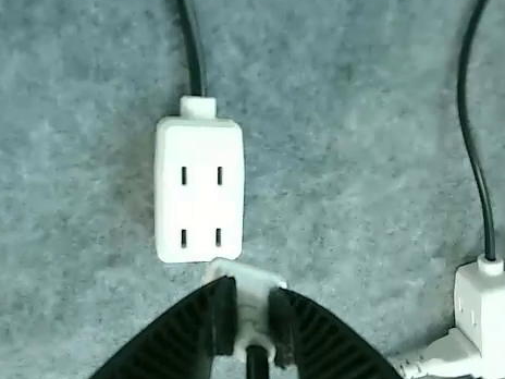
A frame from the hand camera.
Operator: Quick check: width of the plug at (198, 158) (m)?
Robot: 0.029 m.
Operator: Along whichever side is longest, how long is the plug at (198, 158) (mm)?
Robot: 54 mm.
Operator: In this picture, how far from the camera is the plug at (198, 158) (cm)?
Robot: 15.7 cm.
